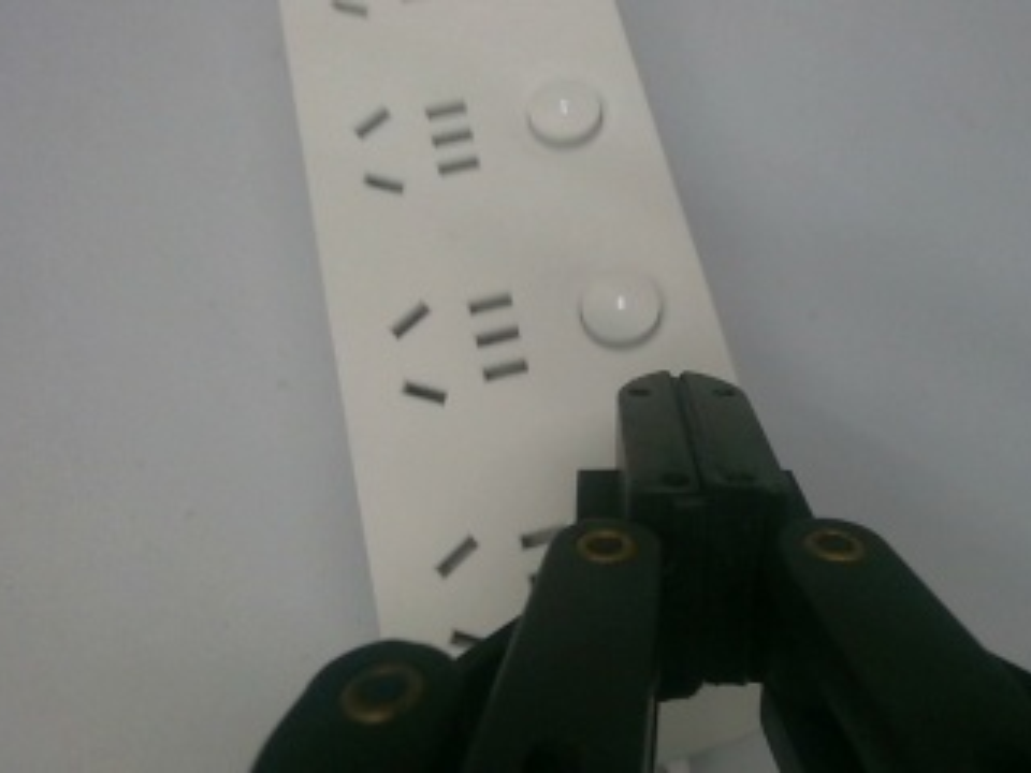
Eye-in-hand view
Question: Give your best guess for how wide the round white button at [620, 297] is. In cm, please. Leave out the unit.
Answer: 1.4

